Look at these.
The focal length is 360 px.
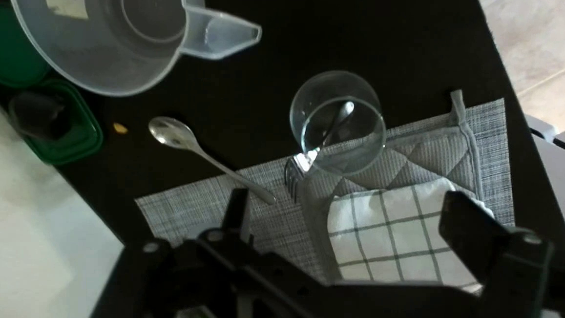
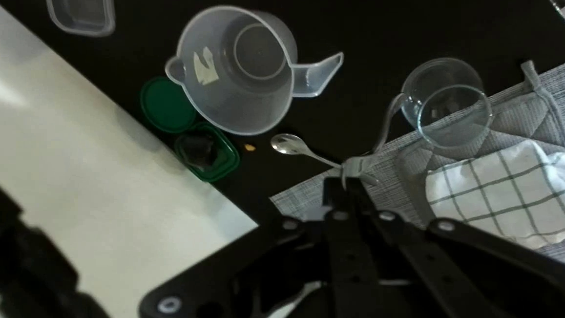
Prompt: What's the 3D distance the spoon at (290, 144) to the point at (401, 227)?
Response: approx. 41.3 centimetres

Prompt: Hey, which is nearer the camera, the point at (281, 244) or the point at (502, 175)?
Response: the point at (281, 244)

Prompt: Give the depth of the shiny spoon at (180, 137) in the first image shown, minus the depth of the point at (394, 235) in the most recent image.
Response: 29.2 centimetres

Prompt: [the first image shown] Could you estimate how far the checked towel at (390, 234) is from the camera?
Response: approx. 39.4 centimetres

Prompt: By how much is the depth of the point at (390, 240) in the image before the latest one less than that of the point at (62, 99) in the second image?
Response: 11.4 centimetres

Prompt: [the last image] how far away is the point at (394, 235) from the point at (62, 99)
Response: approx. 53.3 centimetres

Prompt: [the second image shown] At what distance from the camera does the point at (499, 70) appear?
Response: approx. 44.2 centimetres

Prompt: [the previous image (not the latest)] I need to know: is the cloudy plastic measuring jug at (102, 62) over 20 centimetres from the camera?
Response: yes

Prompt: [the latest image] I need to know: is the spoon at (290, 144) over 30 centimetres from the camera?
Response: yes

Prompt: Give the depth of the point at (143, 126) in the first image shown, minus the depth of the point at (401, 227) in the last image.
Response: 29.2 centimetres

